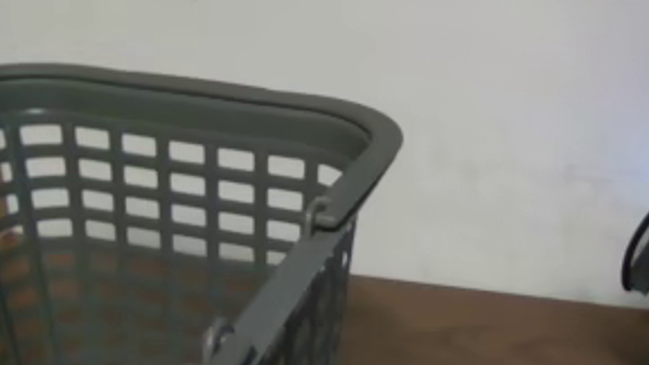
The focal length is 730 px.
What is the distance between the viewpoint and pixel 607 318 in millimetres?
731

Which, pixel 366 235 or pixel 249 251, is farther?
pixel 366 235

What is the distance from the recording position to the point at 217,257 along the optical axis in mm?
524

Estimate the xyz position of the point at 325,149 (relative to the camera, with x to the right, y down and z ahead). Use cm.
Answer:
(0.2, -2.0, 45.6)

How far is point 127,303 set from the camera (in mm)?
567

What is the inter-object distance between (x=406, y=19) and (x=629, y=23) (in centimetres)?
20.7

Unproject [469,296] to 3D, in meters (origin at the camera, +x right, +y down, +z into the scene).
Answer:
(0.158, 0.123, 0.776)

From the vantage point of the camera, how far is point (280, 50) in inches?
29.46

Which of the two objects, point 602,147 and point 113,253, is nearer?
point 113,253

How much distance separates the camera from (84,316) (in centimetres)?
57.9

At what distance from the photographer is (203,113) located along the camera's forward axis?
488 mm

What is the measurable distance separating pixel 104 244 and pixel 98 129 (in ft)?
0.274

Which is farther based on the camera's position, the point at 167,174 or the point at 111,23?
the point at 111,23

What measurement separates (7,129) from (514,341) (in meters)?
0.473

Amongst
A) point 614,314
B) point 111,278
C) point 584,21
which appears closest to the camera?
point 111,278

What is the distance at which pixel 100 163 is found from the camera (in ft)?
1.801

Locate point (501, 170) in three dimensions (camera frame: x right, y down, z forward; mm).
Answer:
(181, -13, 733)

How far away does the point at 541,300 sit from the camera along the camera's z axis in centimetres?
76.5

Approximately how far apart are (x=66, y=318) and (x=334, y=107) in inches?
10.96

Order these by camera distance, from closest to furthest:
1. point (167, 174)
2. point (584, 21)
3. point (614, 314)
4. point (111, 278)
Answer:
point (167, 174) < point (111, 278) < point (584, 21) < point (614, 314)

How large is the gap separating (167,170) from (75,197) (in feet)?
0.257

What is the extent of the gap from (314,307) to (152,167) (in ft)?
0.703

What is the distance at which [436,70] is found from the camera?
714mm
